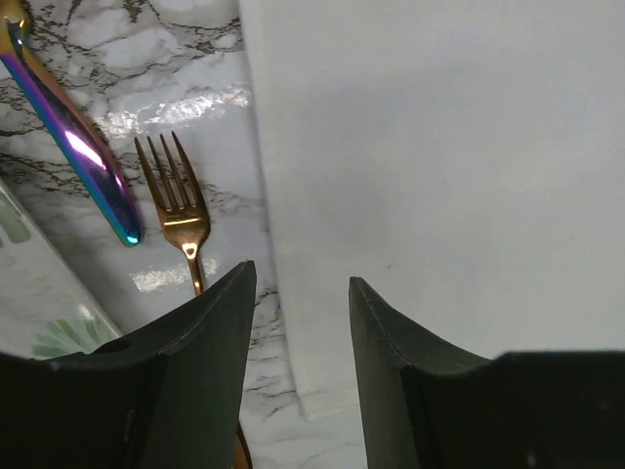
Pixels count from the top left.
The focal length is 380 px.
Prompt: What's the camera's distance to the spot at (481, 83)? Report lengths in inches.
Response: About 7.6 inches.

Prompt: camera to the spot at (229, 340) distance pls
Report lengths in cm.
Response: About 11.0 centimetres.

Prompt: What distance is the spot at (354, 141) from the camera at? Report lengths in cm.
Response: About 19.2 centimetres.

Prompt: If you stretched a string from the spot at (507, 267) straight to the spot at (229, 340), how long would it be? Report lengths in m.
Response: About 0.180 metres.

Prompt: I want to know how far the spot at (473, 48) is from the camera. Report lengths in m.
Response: About 0.187 metres.

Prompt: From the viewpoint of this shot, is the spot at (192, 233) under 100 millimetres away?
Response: No.

